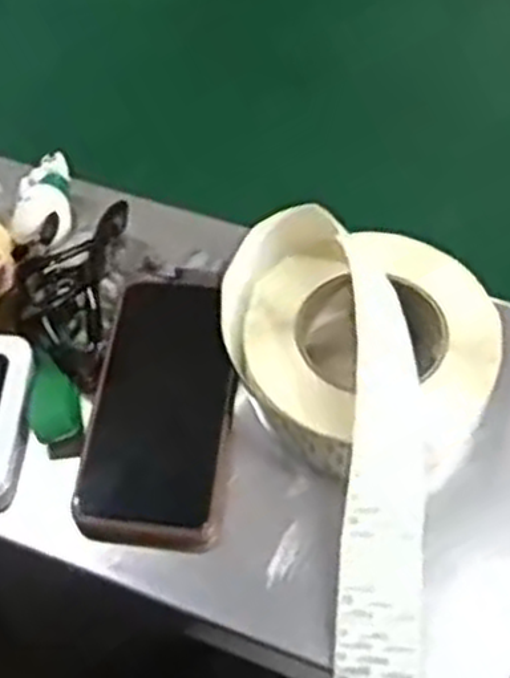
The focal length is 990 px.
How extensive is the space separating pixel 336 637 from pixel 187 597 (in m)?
0.077

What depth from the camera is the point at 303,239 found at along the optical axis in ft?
1.853

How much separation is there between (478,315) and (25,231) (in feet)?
0.908

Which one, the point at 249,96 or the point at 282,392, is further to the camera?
the point at 249,96

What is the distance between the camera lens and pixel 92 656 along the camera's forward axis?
3.635 feet

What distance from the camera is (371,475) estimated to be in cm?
50.3

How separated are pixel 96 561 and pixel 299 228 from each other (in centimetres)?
21.4

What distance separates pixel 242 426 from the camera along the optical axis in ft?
1.852

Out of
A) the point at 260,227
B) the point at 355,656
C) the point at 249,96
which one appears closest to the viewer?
the point at 355,656

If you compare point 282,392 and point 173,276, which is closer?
point 282,392

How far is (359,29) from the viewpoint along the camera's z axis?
2.991 ft

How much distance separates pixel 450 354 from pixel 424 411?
1.55 inches

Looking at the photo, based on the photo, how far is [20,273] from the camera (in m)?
0.579

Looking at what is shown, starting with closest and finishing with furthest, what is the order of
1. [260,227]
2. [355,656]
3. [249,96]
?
[355,656] → [260,227] → [249,96]

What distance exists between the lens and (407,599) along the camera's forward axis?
1.629 feet

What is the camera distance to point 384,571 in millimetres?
497

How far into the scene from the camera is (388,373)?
51.7 centimetres

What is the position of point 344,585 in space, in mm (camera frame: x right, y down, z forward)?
(43, 120, 492)

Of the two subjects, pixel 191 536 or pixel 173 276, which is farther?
pixel 173 276

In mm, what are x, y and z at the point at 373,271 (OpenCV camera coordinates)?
(64, -37, 537)

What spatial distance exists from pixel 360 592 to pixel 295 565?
0.041m

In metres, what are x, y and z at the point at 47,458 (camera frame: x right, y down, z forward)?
(-0.118, 0.068, 0.563)

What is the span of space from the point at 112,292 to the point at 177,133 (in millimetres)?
385
